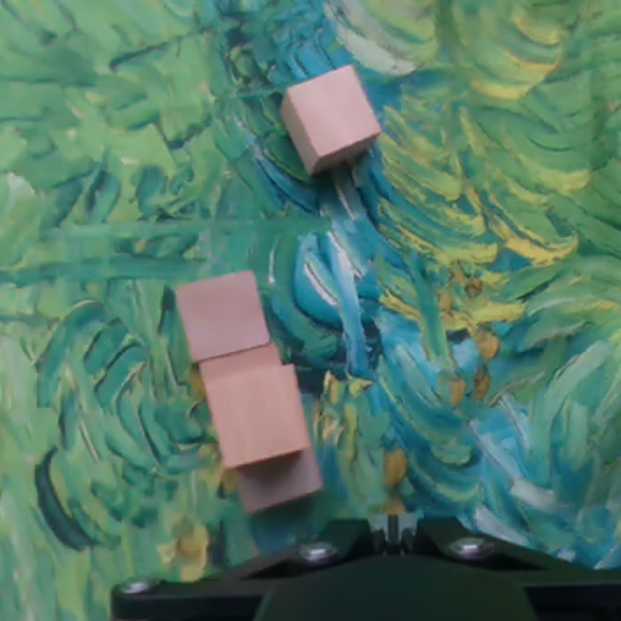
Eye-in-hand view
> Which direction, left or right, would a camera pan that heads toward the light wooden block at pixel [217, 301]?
left
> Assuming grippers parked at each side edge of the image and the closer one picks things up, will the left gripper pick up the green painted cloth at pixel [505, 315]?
no
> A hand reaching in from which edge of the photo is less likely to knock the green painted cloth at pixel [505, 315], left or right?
left
